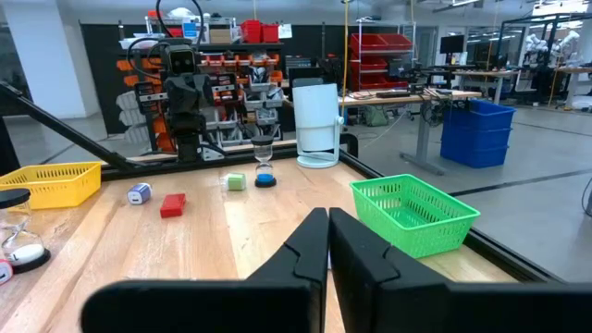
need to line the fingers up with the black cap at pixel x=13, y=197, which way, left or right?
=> Left
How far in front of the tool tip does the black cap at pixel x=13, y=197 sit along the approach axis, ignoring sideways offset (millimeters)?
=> Around 222 millimeters
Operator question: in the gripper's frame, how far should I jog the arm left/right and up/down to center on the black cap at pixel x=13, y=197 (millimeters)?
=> Left: 350 millimeters; down: 101 millimeters
